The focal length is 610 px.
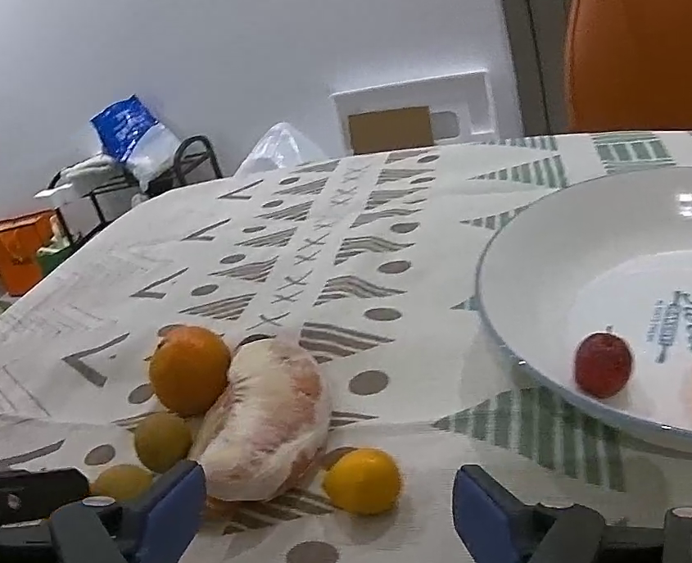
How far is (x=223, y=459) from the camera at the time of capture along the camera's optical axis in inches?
8.36

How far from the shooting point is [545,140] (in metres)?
0.49

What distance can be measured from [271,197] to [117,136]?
5.045ft

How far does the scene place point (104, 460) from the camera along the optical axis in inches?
10.59

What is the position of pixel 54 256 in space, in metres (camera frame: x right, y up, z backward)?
(-1.117, 0.112, -2.166)

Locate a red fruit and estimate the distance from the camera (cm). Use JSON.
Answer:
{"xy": [603, 365], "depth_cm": 21.4}

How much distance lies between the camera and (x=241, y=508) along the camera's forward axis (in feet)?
0.74

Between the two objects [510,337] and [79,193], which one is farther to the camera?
[79,193]

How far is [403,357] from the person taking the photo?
281 millimetres

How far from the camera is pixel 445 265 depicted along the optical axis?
0.34 metres

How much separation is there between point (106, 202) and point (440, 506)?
2.11 metres

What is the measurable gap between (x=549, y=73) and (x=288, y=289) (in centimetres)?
145.5

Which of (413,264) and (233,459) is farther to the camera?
(413,264)

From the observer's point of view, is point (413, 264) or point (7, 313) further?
point (7, 313)

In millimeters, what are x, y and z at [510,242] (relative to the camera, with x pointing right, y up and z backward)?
(78, 19, -285)

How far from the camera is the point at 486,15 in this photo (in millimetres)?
1537

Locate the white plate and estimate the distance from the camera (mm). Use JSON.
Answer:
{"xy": [490, 279], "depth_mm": 260}

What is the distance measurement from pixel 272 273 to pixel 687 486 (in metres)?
0.28

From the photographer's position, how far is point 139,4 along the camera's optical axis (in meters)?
1.79
